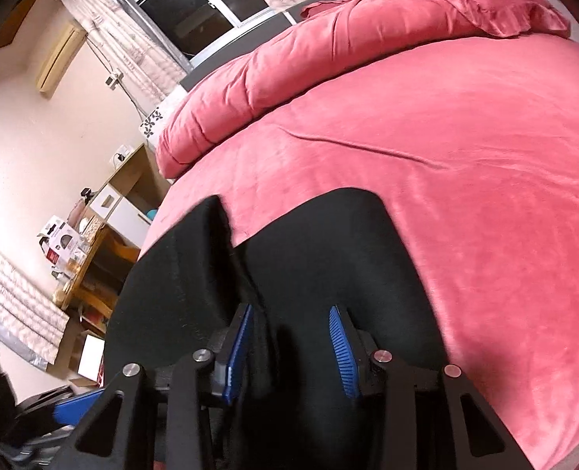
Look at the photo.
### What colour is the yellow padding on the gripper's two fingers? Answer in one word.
Blue

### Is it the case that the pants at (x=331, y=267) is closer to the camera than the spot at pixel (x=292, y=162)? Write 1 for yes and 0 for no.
1

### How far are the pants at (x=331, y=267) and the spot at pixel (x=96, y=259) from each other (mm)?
Approximately 1805 mm.

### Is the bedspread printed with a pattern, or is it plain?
The bedspread is plain, with just some creases and a raised fold line.

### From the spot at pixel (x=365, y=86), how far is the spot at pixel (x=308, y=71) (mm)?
It's about 214 mm.

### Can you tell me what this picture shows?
It shows a two-fingered gripper over dark clothing on a bed with a pink cover, with a cluttered wooden stand and pale curtains in the background.

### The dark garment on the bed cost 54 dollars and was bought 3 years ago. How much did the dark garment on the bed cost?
The dark garment cost 54 dollars.

